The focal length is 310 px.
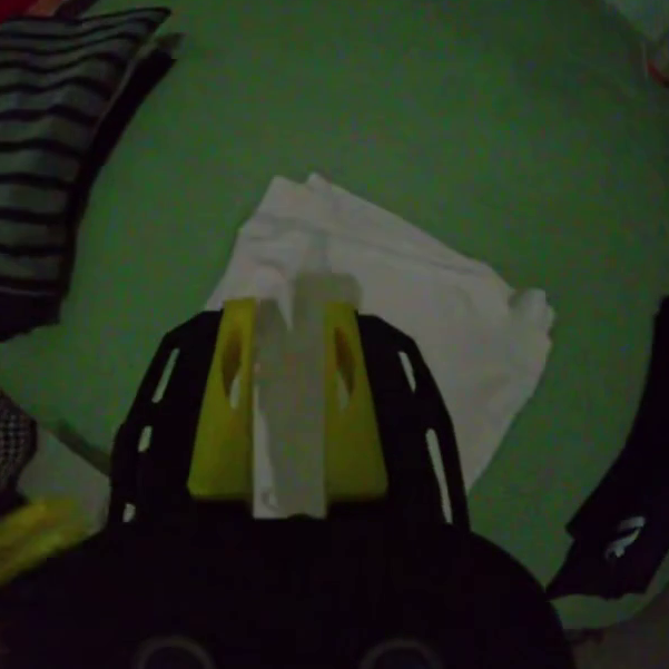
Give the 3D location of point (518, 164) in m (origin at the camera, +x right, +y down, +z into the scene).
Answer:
(0.224, -0.196, 0.306)

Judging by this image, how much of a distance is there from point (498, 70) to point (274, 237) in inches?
16.04

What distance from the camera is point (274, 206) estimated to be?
0.281 m

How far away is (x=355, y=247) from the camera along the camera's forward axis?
28.9 cm

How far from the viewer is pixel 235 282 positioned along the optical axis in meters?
0.277

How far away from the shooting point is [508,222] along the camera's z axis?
302mm

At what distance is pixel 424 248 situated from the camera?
29.4 centimetres

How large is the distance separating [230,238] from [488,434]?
0.327 metres

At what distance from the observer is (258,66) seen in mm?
286

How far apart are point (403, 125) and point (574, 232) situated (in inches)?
9.55

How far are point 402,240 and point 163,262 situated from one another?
0.237 meters

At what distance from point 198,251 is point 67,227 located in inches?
6.51

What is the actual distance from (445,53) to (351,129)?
0.694ft

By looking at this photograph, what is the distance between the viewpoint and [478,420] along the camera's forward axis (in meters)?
0.300

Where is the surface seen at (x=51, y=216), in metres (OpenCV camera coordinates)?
(-0.278, -0.115, 0.214)

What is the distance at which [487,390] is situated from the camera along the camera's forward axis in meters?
0.300

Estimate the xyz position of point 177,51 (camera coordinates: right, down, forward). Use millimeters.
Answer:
(-200, -380, 277)

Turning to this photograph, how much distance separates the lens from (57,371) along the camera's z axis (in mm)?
268
